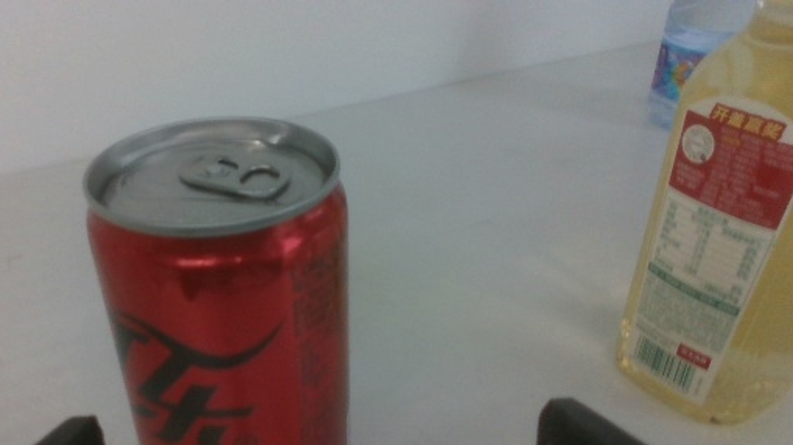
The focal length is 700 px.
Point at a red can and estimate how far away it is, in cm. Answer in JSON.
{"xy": [221, 336], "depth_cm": 13.6}
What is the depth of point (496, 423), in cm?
28.8
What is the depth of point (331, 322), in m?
0.156
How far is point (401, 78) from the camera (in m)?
0.613
